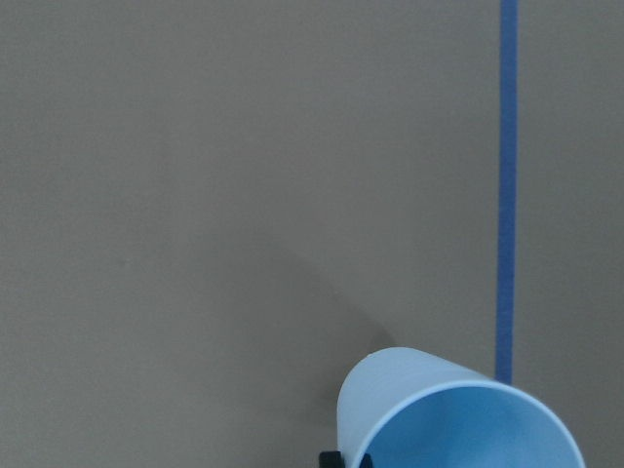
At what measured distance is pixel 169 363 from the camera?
0.22 meters

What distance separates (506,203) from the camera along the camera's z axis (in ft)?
0.81

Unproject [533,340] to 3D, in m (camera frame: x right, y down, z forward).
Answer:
(0.123, 0.058, 0.251)

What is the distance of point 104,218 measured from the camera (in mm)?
217

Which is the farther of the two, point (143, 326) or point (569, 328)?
point (569, 328)

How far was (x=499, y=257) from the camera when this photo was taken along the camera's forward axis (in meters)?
0.25

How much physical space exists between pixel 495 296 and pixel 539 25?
150 mm

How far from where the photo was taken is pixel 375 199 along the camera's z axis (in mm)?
236

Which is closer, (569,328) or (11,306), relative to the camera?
(11,306)

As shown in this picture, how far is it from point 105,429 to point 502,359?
20.8 cm

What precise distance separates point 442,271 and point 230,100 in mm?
141

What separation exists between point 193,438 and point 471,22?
25.9 cm

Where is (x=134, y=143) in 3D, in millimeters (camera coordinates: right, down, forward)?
(-86, -44, 218)

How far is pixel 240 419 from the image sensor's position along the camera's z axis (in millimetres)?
228

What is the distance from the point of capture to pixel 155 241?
0.22 metres

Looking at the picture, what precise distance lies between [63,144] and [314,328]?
15.0 cm

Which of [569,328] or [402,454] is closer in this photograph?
[402,454]

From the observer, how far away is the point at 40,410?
21.5 cm

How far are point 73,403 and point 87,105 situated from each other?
0.14 m

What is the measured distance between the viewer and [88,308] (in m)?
0.22

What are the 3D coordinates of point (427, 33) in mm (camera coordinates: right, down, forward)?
(61, -106, 238)
